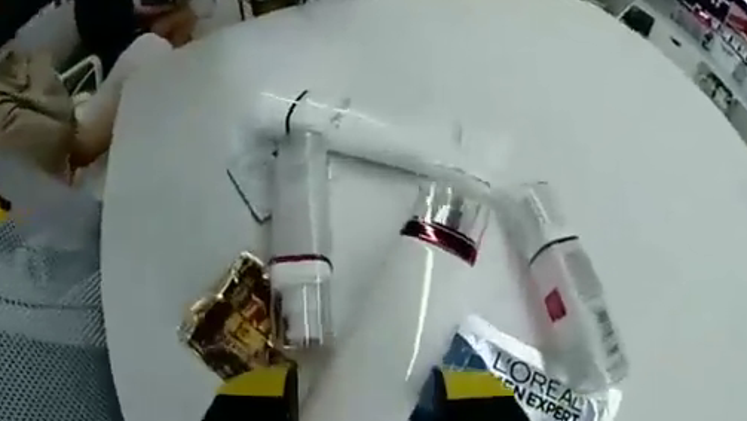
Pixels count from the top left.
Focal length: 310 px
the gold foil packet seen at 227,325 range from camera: 6 inches
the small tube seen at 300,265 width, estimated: 1 inch
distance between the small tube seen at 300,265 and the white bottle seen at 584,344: 6 inches
